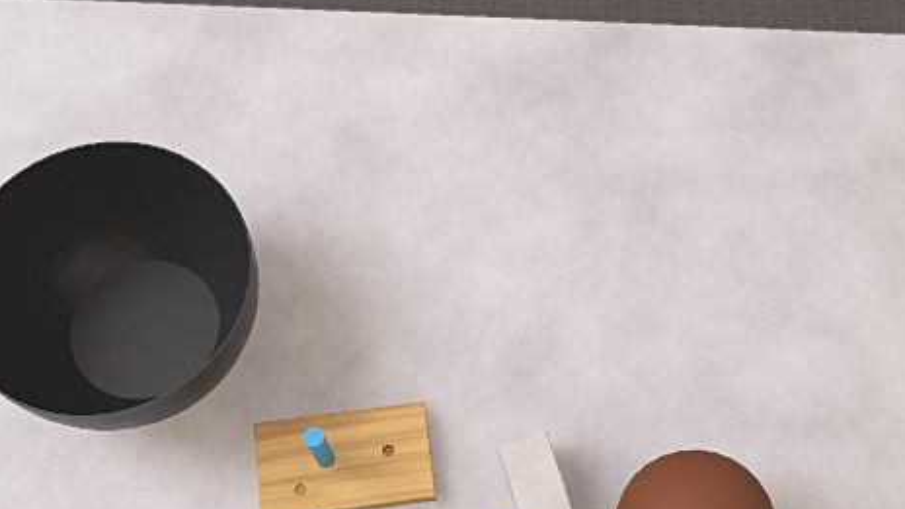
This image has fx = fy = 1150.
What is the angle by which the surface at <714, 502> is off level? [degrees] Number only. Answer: 10
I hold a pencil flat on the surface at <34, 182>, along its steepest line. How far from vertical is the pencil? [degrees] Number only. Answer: 3
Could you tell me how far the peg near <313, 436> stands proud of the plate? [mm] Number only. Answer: 36
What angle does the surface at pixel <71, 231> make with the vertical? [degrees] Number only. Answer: 31
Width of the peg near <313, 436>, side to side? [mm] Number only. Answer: 9
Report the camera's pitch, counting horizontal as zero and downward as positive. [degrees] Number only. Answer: 65
